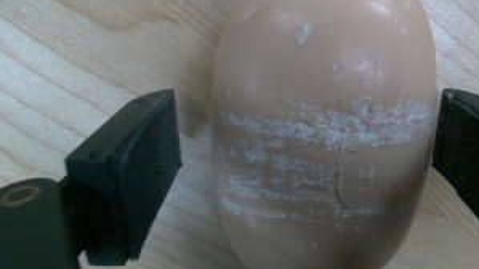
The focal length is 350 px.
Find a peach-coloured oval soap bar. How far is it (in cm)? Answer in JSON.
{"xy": [324, 87], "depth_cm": 6.7}
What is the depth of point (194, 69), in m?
0.10
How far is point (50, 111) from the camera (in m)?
0.11
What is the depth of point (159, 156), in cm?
7.7
